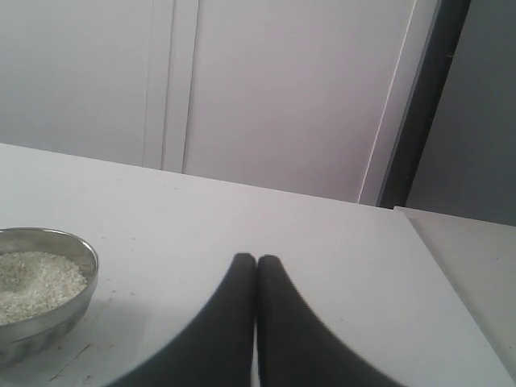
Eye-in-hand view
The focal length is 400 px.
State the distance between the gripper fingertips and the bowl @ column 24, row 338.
roughly 277mm
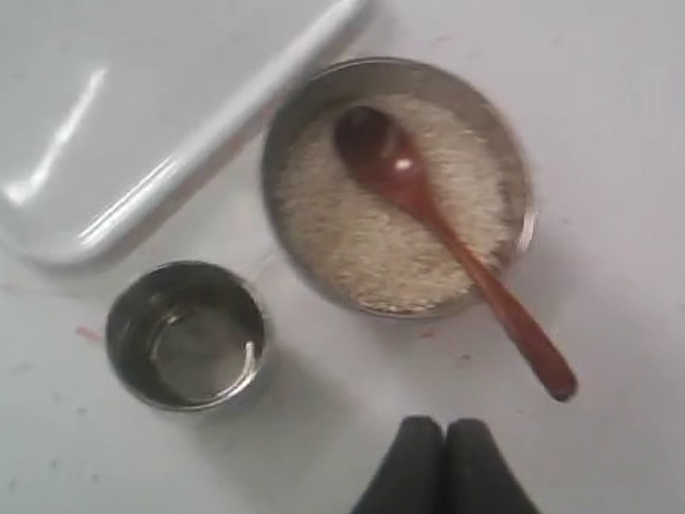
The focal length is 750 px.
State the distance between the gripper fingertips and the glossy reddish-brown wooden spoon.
roughly 304mm
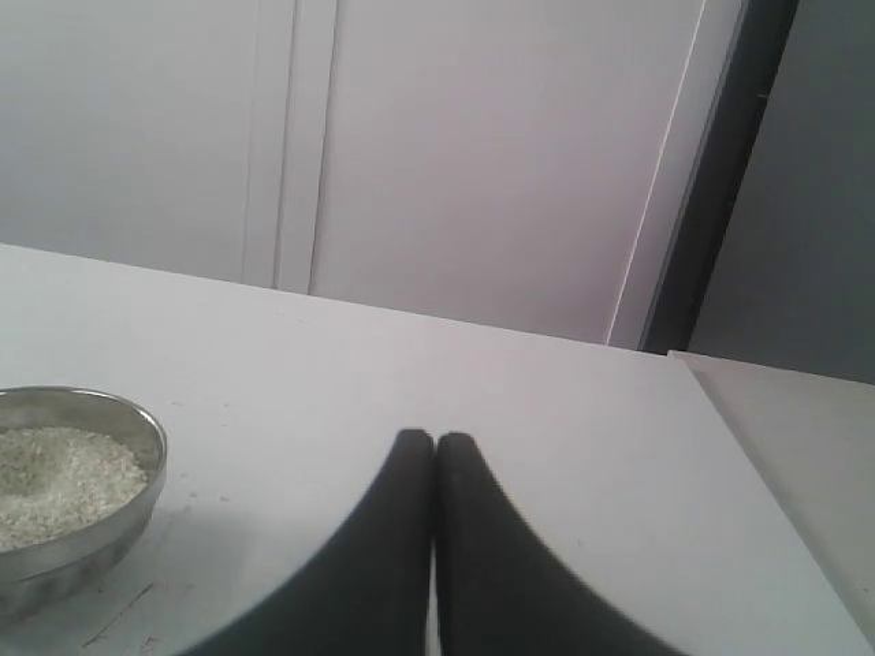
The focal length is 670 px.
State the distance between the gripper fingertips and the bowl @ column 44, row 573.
roughly 277mm
